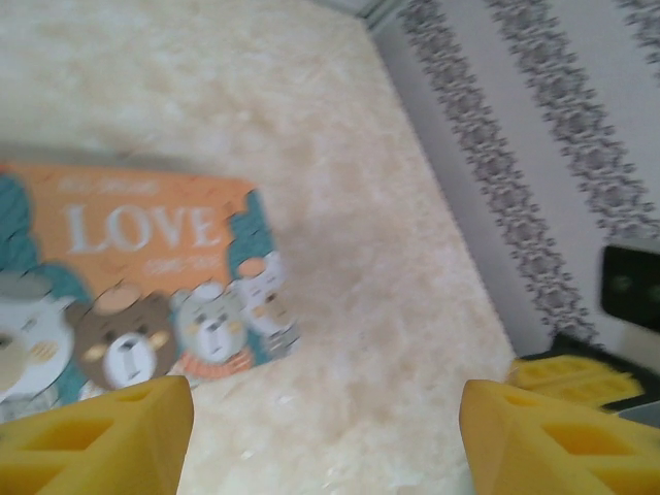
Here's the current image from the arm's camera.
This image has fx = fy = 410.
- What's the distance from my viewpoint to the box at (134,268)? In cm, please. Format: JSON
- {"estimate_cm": 21.7}
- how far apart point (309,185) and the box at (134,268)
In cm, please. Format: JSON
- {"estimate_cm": 26.7}
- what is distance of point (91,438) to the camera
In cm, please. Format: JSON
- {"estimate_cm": 7.2}
